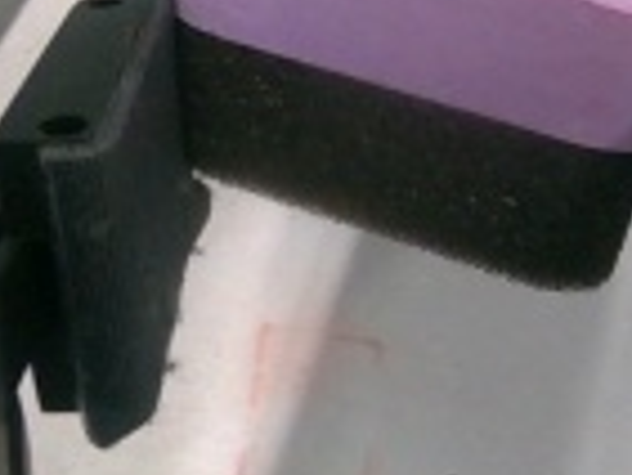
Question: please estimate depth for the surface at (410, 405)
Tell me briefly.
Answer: The z-distance from the camera to the surface at (410, 405) is 18.8 centimetres.

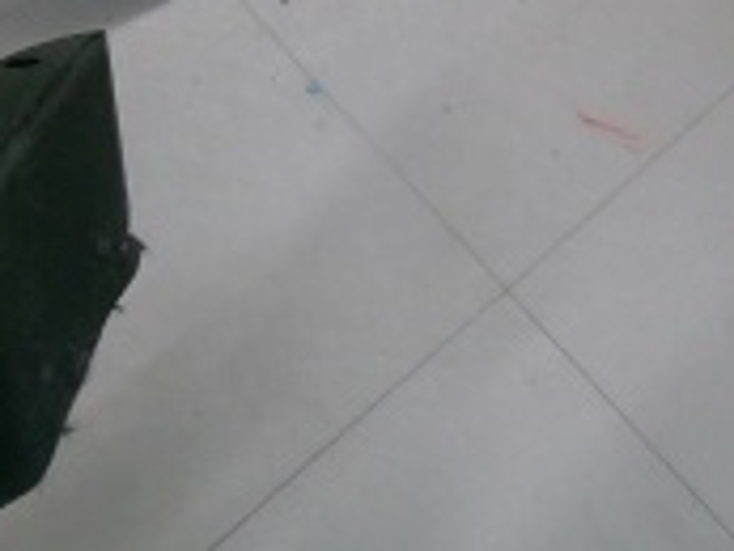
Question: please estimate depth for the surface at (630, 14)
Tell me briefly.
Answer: The z-distance from the camera to the surface at (630, 14) is 18.9 centimetres.

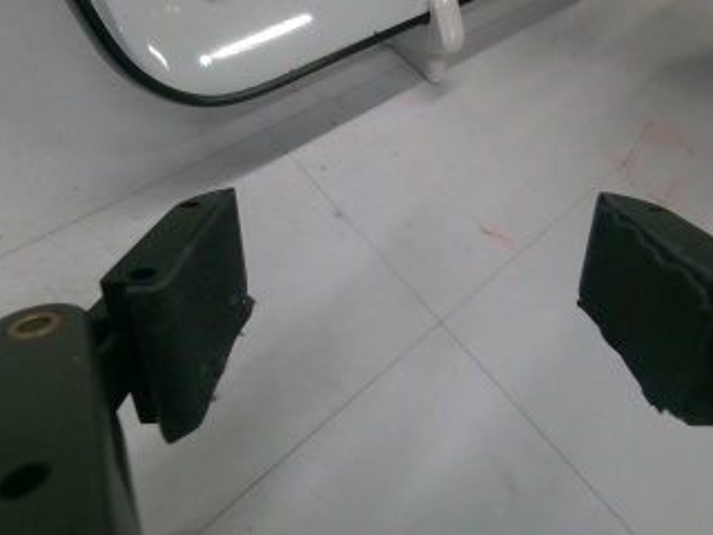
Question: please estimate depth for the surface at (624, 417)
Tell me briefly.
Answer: The z-distance from the camera to the surface at (624, 417) is 14.9 centimetres.

